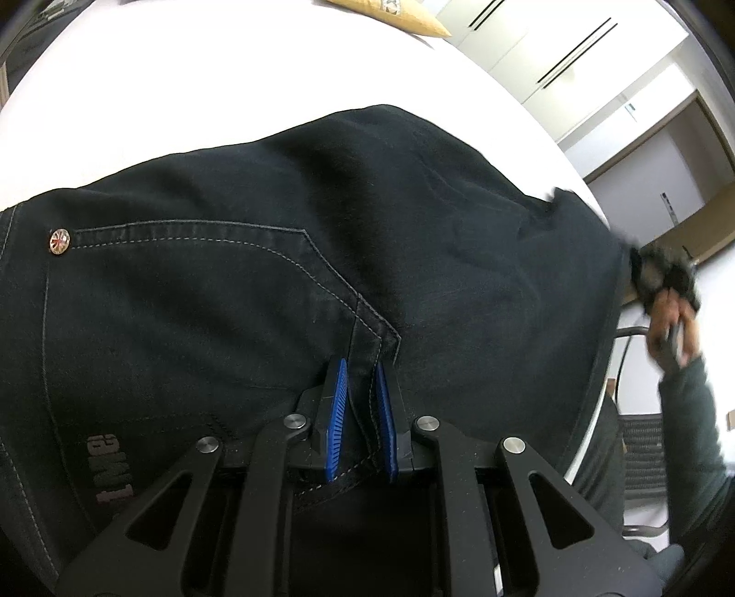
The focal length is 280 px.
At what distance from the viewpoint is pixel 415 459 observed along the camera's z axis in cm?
6.4

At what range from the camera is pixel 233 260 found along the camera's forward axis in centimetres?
10.6

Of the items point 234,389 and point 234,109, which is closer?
point 234,389

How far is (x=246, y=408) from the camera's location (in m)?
0.095

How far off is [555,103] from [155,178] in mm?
3250

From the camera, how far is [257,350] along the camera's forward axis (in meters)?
0.103

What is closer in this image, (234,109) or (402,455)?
(402,455)

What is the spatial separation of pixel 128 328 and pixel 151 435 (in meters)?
0.043

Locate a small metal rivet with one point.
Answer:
[60,241]

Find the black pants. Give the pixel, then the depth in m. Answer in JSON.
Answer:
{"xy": [275, 256], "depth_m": 0.116}

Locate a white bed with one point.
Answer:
(137,92)

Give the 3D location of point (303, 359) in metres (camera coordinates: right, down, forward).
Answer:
(-0.023, 0.025, 0.111)

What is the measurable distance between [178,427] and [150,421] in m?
0.012

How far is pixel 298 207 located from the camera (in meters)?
0.130

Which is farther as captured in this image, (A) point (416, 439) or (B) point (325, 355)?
(B) point (325, 355)

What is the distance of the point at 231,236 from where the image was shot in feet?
0.356

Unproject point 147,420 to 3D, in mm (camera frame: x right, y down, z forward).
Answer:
(-81, 47, 77)

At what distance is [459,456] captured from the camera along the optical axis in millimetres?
60

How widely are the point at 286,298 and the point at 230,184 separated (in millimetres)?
62

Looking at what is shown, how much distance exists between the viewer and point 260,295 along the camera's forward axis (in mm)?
108

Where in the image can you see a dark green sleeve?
(693, 436)
